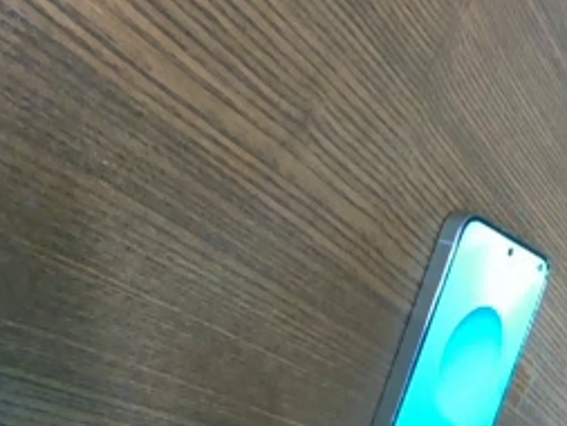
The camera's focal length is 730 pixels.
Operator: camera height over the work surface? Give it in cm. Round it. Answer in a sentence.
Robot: The camera is at 13 cm.
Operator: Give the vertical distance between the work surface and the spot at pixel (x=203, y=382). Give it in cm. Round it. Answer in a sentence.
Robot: Its height is 0 cm.
